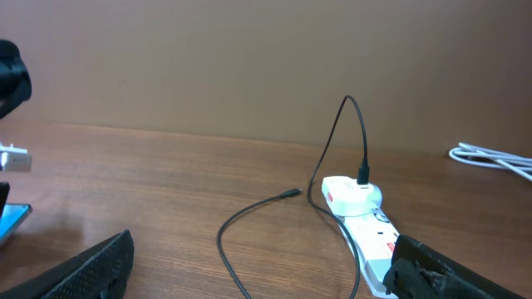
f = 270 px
### Measure the gap from the fingertips to the phone.
Options: 8 centimeters | 18 centimeters | 4 centimeters | 39 centimeters
39 centimeters

